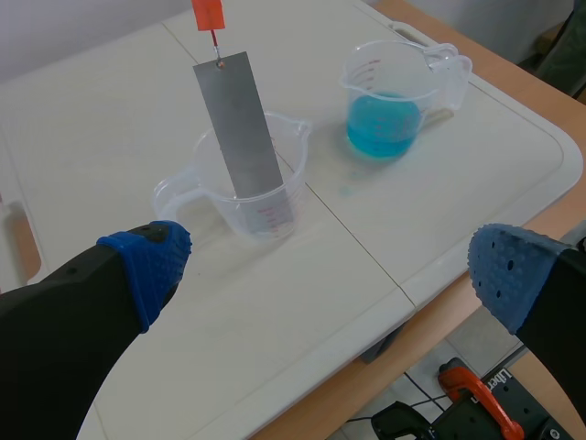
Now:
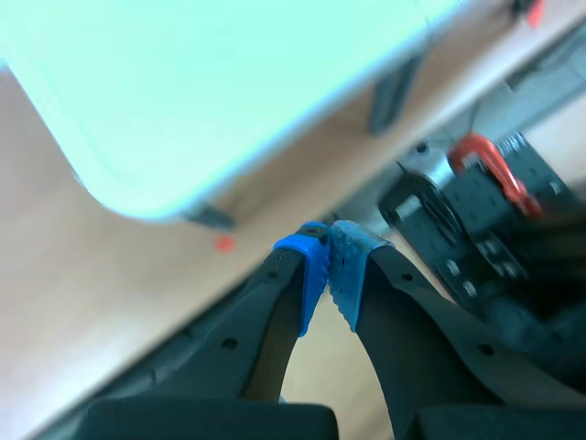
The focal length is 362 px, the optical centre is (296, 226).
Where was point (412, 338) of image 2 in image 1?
on the gripper
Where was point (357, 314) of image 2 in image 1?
on the gripper
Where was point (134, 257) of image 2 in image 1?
out of view
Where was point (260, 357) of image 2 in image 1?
on the gripper
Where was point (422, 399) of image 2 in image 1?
on the gripper
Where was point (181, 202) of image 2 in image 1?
out of view
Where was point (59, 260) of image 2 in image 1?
out of view
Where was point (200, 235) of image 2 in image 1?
out of view
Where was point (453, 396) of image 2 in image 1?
on the gripper
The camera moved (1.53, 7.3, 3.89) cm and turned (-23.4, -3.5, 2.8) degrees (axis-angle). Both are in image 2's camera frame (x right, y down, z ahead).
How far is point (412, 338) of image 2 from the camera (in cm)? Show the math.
Match in image 1: it moves with the camera, so can't triangulate
Estimated depth ≈ 8.2 cm
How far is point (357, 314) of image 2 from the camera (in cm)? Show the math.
Match in image 1: it moves with the camera, so can't triangulate
Estimated depth ≈ 11.3 cm
